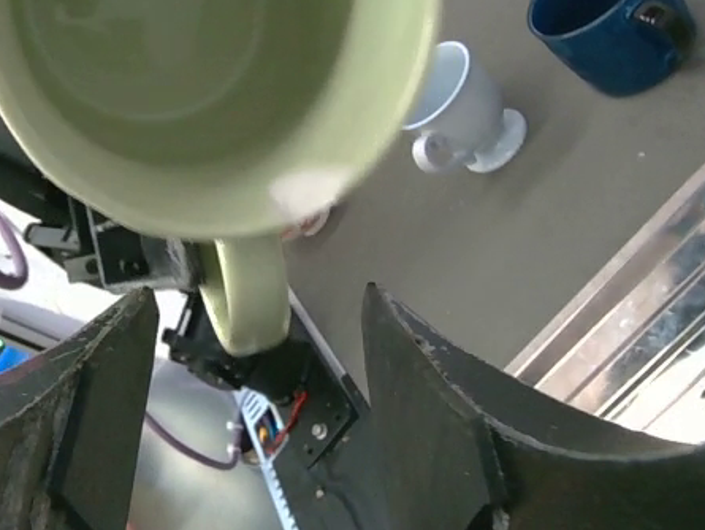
[request] Using the usual image convention with the origin at the top-left corner, which has a greater row index: the handle or the pale blue cup?
(1) the handle (2) the pale blue cup
[reply] (1)
[request] Counting pixel columns from the left edge, does the handle sit in a lower-numbered column than the pale blue cup?
(1) no (2) yes
[reply] (2)
[request] Using a heat-style depth colormap where near is light and far is dark, would the pale blue cup or the handle be the lighter patch? Pick the pale blue cup or the handle.
(1) the pale blue cup (2) the handle
[reply] (2)
[request] Rotate this image 180 degrees: would the pale blue cup then appear higher than the handle?
(1) no (2) yes
[reply] (1)
[request] Suppose wrapping paper unrolled sideways across the frame reached the handle first and the pale blue cup second. Which edge, left or right, did it start at?
(1) left (2) right
[reply] (1)
